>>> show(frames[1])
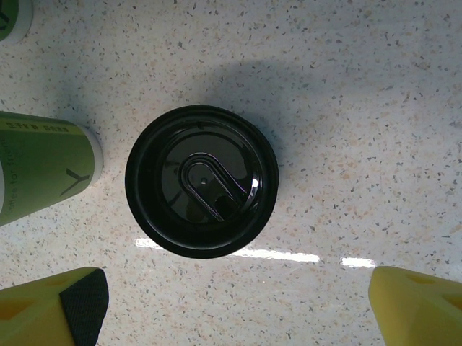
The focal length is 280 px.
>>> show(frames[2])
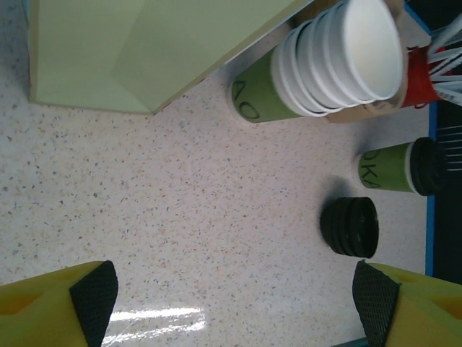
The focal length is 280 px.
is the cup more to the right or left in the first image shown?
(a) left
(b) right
a
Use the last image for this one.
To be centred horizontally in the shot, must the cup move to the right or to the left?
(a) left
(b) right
a
